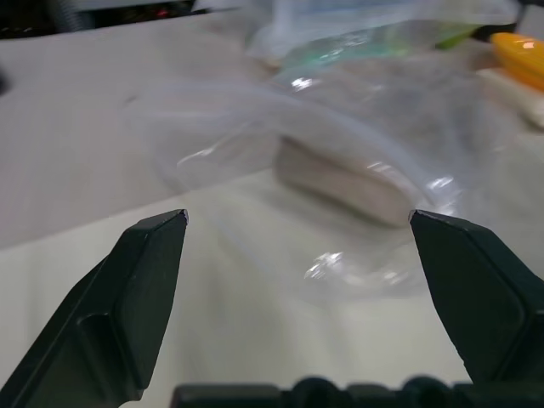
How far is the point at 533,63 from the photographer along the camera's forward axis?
15.49 inches

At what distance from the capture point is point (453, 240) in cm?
8.0

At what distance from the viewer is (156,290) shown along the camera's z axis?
0.248ft

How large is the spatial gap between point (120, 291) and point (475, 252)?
7.3cm

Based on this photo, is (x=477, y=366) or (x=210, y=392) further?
(x=477, y=366)

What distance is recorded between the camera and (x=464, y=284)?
0.075 m

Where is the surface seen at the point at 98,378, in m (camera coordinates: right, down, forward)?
(-0.032, 0.032, 0.060)

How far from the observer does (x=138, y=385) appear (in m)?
0.069

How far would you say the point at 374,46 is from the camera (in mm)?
464

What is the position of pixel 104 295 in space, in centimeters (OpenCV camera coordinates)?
(-3.0, 1.7, 6.1)

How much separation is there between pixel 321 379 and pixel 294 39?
0.395 m

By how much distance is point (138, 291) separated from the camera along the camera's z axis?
66 mm

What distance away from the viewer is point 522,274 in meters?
0.064

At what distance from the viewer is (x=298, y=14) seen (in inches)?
15.04

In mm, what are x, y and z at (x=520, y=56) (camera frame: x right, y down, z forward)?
(306, -181, 406)

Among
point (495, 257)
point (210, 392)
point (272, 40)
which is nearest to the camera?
point (210, 392)

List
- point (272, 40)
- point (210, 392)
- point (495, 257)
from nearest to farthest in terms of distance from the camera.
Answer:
point (210, 392), point (495, 257), point (272, 40)

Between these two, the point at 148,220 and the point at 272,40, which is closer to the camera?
the point at 148,220

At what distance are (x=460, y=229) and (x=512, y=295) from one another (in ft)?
0.066

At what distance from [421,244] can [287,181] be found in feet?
0.675

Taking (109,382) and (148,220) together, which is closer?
(109,382)

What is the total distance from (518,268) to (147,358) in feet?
0.256
